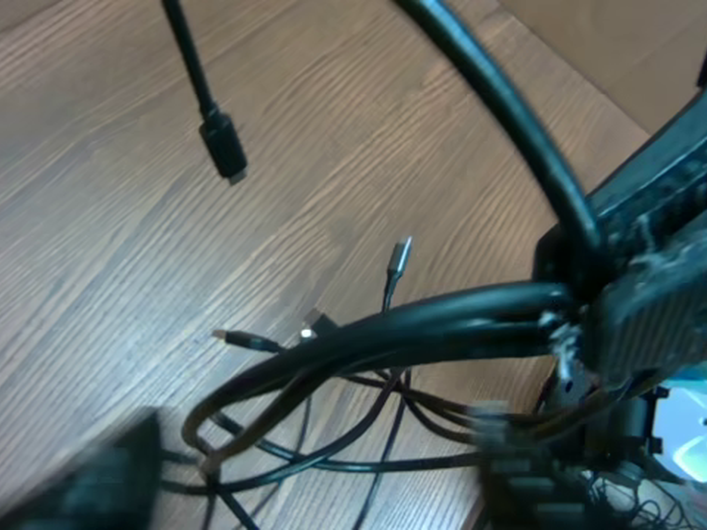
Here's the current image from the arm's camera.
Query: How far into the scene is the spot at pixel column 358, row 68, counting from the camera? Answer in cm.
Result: 66.6 centimetres.
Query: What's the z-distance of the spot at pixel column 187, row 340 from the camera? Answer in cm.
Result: 47.6 centimetres.
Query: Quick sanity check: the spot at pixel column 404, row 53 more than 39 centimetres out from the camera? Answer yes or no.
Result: Yes.
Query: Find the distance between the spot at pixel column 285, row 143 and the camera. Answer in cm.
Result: 58.8 centimetres.
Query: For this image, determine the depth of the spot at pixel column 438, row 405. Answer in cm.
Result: 54.4 centimetres.
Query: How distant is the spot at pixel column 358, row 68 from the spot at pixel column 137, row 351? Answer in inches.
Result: 18.4 inches.
